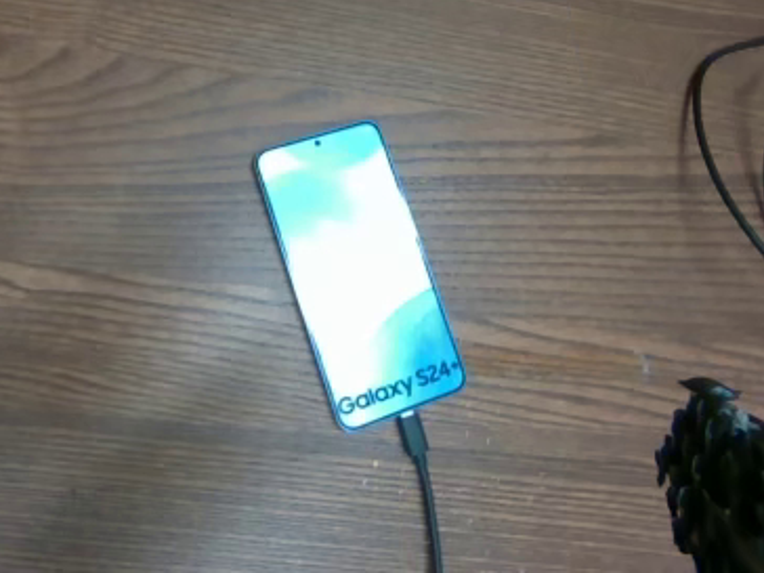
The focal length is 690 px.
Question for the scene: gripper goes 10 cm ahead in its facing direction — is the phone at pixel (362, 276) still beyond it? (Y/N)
Y
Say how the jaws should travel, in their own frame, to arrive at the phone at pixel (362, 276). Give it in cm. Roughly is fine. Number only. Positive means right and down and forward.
[3, 13, 25]
